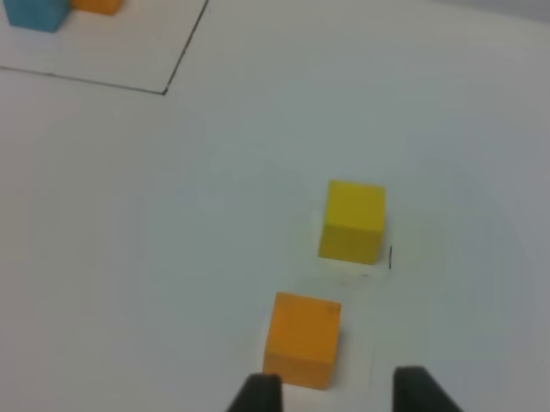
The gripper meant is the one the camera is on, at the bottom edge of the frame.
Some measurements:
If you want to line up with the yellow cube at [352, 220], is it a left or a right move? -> Right
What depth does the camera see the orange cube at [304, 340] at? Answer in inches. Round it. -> Approx. 14 inches
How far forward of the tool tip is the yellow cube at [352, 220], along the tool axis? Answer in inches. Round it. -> Approx. 11 inches
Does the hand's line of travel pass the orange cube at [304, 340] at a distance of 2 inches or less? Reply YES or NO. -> NO
